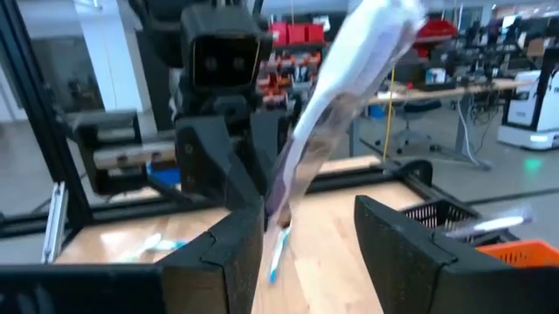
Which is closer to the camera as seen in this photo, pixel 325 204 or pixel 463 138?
pixel 325 204

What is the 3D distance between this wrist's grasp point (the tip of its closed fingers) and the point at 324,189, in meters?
0.56

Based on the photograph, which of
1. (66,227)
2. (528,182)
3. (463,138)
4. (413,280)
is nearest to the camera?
(413,280)

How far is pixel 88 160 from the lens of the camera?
167mm

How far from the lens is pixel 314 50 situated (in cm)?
216.9

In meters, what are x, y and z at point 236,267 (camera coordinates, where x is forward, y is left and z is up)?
(0.066, 0.010, -0.026)

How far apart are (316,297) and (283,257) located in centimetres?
9.7

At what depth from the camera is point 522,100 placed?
2.83 meters

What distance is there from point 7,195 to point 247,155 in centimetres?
374.7

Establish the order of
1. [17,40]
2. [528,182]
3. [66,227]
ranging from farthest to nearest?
[528,182], [66,227], [17,40]

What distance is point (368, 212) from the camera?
91mm

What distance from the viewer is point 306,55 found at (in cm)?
214.8

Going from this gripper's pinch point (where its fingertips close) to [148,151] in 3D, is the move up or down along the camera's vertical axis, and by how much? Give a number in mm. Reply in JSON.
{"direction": "up", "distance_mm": 23}

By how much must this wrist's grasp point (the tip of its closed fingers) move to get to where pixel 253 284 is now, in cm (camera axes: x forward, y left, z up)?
(-2.4, 1.9, -2.0)

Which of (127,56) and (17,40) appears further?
(127,56)

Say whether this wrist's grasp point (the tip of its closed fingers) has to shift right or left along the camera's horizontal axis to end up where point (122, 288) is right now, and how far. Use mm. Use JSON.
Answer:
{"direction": "left", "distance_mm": 30}

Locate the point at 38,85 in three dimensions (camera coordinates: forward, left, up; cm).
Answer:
(50.1, 43.4, 13.0)

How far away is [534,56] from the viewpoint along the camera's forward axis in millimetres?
2966

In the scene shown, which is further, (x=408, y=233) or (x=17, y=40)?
(x=17, y=40)

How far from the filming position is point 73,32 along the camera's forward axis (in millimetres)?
4596

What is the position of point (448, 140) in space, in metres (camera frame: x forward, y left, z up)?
(3.233, -1.935, 0.200)

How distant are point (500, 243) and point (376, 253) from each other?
16.70 inches

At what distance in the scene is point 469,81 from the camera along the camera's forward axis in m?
2.44

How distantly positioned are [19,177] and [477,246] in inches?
169.34

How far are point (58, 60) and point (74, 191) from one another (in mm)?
5530

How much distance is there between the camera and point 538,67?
280.6 cm

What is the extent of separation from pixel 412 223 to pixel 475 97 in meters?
3.23
